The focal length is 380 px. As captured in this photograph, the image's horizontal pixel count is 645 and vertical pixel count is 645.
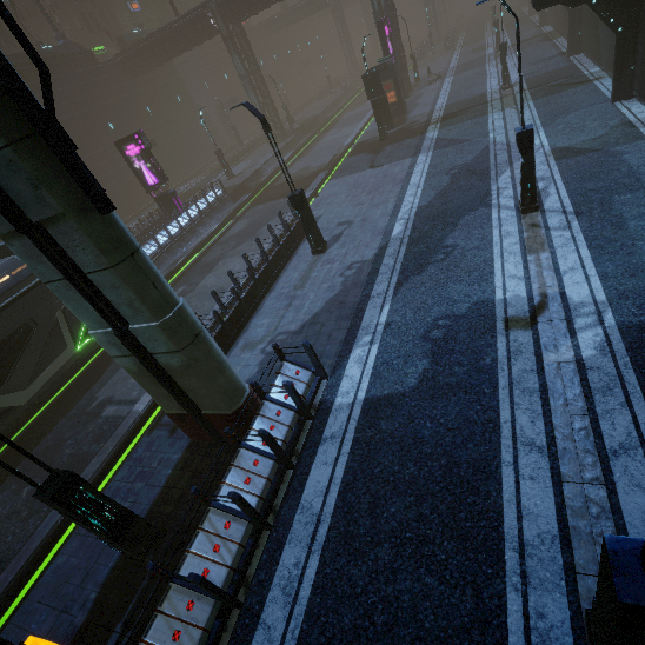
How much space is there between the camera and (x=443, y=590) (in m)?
5.08

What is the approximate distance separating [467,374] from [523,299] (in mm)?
2687

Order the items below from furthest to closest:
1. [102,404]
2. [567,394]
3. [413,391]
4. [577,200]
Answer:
1. [102,404]
2. [577,200]
3. [413,391]
4. [567,394]

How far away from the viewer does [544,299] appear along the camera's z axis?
857 centimetres

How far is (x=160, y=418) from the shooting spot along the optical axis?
421 inches

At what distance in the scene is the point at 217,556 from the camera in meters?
6.28

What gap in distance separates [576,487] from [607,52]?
79.4ft

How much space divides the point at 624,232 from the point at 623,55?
36.7 ft

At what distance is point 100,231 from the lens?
572 cm

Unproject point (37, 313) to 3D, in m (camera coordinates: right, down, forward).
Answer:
(-10.63, -0.31, 14.66)

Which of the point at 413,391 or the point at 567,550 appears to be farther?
the point at 413,391

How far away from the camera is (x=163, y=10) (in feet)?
169

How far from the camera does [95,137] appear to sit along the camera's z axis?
121ft

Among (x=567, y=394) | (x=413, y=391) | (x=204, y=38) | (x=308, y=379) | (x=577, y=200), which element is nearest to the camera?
(x=567, y=394)

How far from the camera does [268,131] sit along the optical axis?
12836 mm

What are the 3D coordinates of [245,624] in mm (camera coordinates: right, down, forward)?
(-1171, 4653, 5742)

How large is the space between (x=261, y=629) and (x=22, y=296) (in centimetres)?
1438

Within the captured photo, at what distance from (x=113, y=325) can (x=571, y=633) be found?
7.97 m

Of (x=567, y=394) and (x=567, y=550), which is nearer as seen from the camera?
(x=567, y=550)

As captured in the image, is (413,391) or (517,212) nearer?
(413,391)

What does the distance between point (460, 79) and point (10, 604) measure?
39.9 meters

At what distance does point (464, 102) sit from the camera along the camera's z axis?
993 inches

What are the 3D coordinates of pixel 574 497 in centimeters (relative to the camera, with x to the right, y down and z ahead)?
(372, 257, 529)
